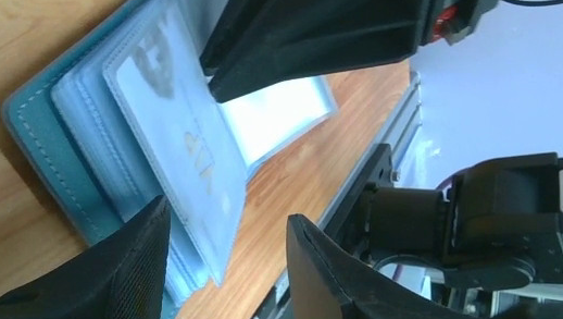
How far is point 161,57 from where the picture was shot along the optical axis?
5.94 inches

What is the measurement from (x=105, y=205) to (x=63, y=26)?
0.055 m

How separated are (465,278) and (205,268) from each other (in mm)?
233

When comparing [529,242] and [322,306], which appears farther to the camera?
[529,242]

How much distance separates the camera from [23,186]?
12.4 cm

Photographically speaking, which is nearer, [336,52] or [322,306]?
[322,306]

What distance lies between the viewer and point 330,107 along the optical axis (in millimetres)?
256

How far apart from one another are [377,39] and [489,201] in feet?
0.659

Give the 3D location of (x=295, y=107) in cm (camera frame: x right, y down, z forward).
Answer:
(0.6, -2.6, 23.5)

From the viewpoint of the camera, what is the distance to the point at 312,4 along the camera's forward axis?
0.146m

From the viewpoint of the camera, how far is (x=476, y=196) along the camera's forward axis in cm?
34.7

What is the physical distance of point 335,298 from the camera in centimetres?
8.1

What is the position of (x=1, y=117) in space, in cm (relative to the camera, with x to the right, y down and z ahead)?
(-7.3, -1.1, 11.5)

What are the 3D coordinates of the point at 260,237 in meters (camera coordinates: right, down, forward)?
(-0.012, 0.042, 0.253)

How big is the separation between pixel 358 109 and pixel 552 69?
0.320 metres

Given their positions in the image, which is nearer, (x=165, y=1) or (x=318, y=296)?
(x=318, y=296)

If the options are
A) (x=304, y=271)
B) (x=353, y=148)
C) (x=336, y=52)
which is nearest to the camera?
(x=304, y=271)

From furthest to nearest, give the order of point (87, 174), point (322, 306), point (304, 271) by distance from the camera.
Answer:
point (87, 174)
point (304, 271)
point (322, 306)

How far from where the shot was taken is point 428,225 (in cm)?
36.1

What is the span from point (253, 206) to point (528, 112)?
0.503m

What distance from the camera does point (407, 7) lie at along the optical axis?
0.530ft

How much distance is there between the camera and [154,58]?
0.482ft

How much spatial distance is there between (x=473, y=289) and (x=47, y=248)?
0.315 m
